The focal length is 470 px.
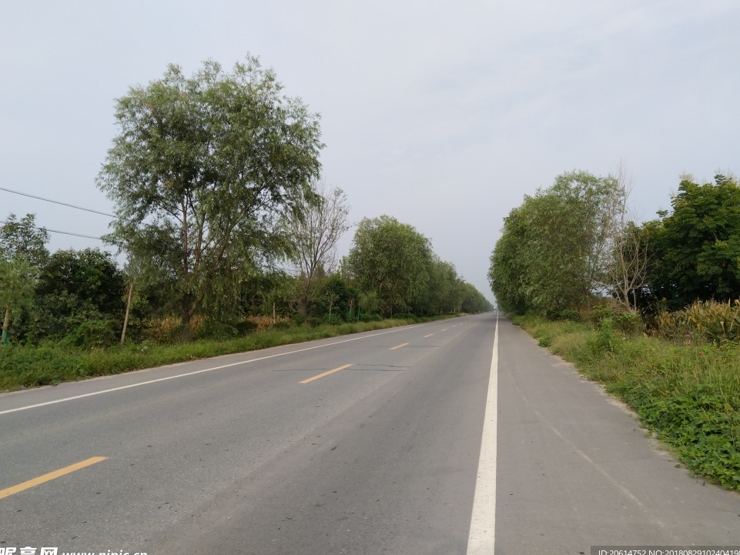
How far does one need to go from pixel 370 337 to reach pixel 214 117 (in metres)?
13.6

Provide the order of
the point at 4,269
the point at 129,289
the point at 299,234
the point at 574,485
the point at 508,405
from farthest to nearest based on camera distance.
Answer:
1. the point at 299,234
2. the point at 129,289
3. the point at 4,269
4. the point at 508,405
5. the point at 574,485

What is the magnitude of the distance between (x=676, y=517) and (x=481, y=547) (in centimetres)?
171

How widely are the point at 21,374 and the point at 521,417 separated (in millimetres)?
10129

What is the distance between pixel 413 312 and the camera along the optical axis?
65.3 m

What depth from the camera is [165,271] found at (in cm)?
1846

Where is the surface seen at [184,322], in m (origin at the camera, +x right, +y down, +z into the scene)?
(-7.33, 1.79, 18.89)

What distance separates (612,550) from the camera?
3.27 m

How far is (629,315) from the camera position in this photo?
1616 cm

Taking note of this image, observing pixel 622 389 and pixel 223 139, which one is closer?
pixel 622 389

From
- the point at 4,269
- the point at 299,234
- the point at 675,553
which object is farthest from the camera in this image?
the point at 299,234

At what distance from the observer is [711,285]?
24.4 meters

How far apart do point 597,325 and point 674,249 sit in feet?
27.9

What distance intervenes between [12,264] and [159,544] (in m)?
12.4

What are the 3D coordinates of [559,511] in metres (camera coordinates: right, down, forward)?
(1.55, 1.92, 3.87)

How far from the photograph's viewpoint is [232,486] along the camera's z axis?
174 inches

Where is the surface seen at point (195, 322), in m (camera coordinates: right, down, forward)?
(-7.27, 1.86, 19.88)

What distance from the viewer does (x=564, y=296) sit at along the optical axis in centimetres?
2831

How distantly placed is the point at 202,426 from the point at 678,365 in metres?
7.74

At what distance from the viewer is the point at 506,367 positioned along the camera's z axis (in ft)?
43.1

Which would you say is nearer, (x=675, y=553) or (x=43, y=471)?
(x=675, y=553)

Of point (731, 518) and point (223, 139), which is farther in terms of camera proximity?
point (223, 139)

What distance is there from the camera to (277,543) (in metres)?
3.38
